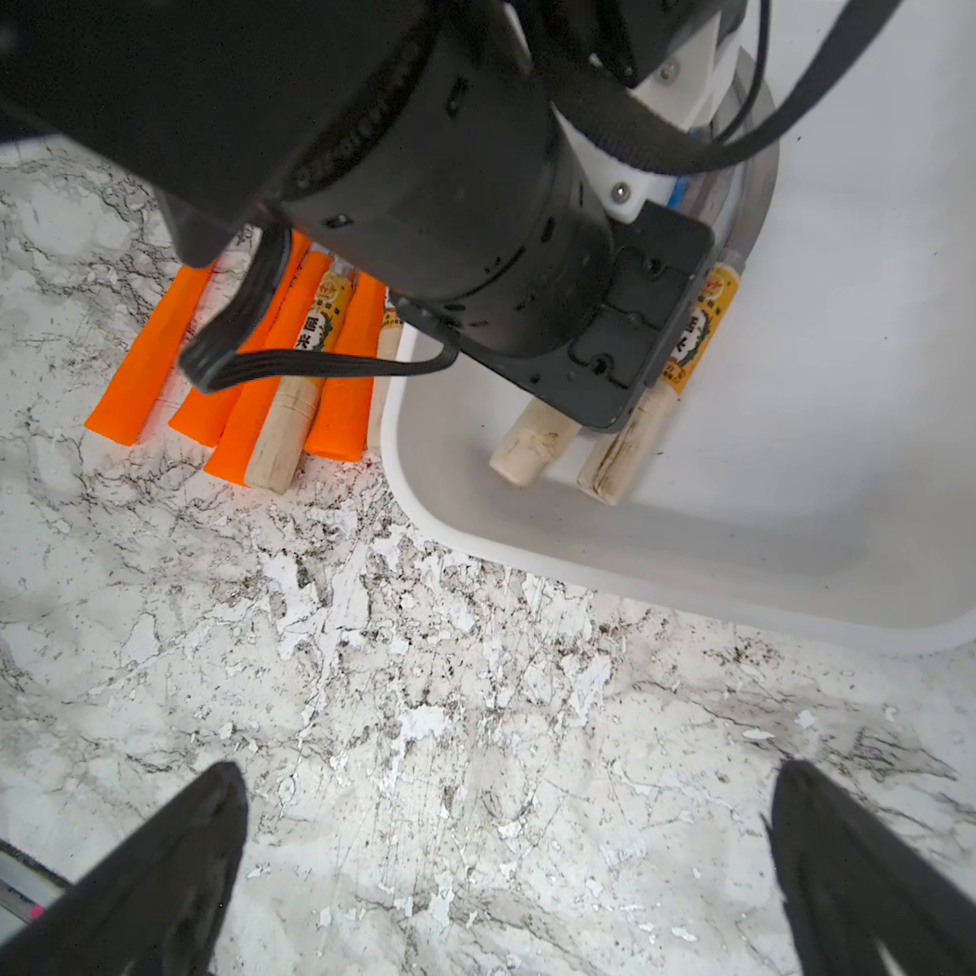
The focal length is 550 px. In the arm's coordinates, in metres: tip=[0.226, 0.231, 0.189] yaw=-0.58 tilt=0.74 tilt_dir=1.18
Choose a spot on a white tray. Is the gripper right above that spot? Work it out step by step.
White tray: at (840, 503)
Where the gripper would land: (560, 697)
Gap right in the picture ≈ 0.135 m
Gap up in the picture ≈ 0.085 m
Picture right, in the arm's axes = (cos(yaw), sin(yaw)) = (cos(-0.58), sin(-0.58)) = (0.836, -0.548)
Picture up, in the arm's axes = (-sin(yaw), cos(yaw)) = (0.548, 0.836)
Move = gap right × picture right + gap up × picture up = 0.135 × (0.836, -0.548) + 0.085 × (0.548, 0.836) = (0.159, -0.003) m
New position = tip + move = (0.226, 0.231) + (0.159, -0.003) = (0.385, 0.228) m
Distance to move = √(0.159² + (-0.003)²) = 0.159 m
Lined up (within 0.02 m)? 0.159 ≥ 0.02, so no
